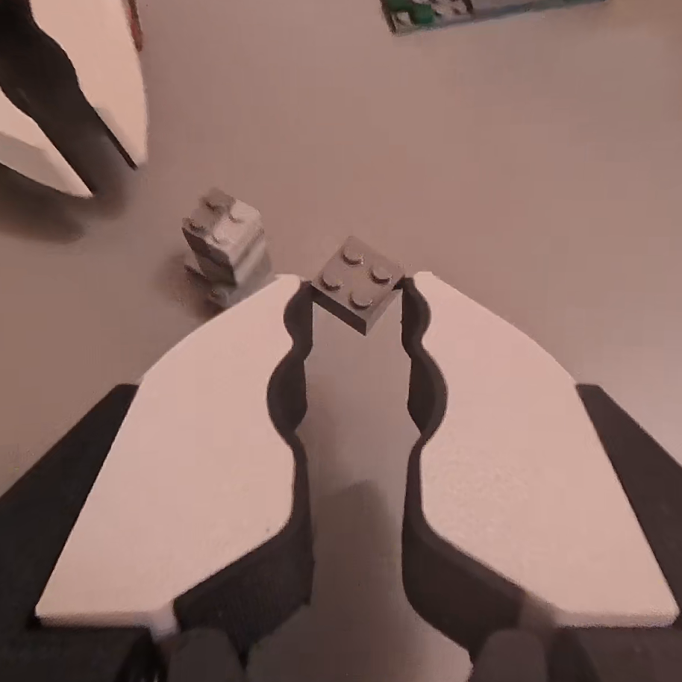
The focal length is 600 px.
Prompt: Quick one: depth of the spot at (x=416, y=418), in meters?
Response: Approximately 0.108 meters.

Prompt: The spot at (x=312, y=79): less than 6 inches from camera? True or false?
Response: false

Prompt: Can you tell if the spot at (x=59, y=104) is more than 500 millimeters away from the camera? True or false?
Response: false

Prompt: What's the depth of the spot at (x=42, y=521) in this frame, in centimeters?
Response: Depth: 7.4 centimeters.

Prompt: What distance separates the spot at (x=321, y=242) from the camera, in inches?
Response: 8.1 inches or so.

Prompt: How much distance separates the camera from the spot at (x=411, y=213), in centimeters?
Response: Estimated at 21.1 centimeters.

